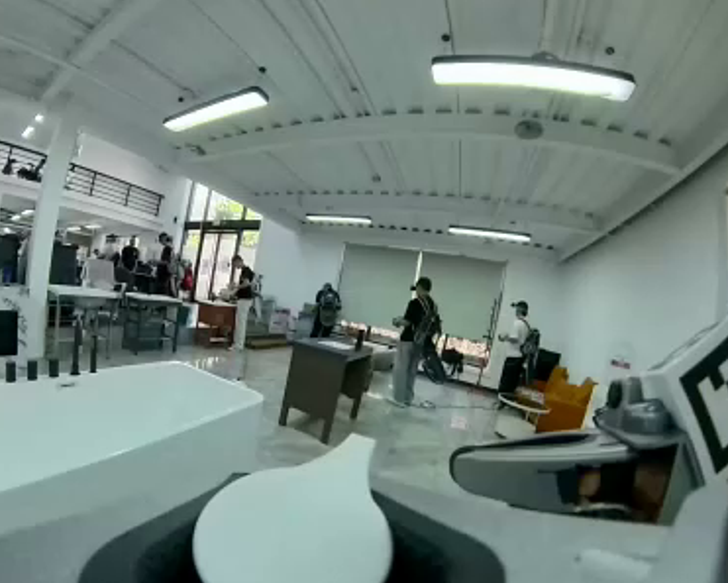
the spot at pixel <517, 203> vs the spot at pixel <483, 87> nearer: the spot at pixel <483, 87>
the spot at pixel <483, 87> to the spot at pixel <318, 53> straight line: 125cm
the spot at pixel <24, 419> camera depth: 50cm
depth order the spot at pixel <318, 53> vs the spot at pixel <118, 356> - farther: the spot at pixel <118, 356>
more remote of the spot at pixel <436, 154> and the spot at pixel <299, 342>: the spot at pixel <436, 154>
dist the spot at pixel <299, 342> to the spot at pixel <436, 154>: 256cm
